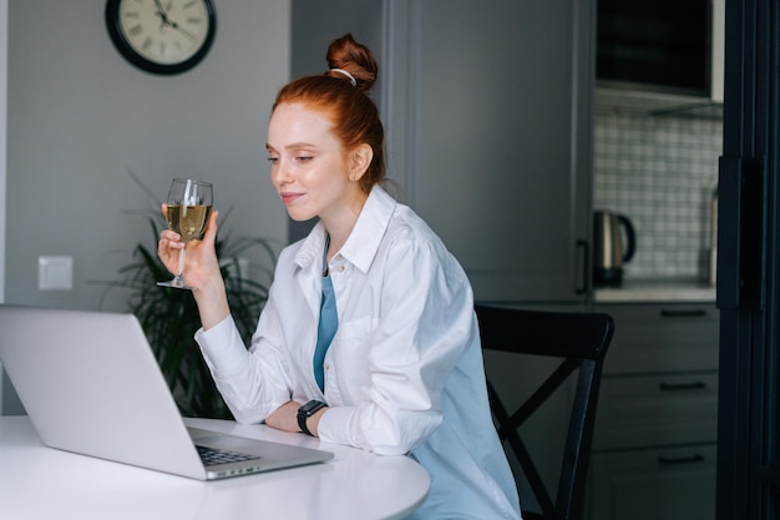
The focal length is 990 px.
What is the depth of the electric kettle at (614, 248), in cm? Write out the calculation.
Edge pixels: (614, 212), (614, 287)
Physical size ≈ 28.4 cm
Apparent size = 287 − 212 = 75 px
Distance from the camera = focal length × physical size ÷ apparent size = 990 × 28.4 ÷ 75 = 374.9 cm
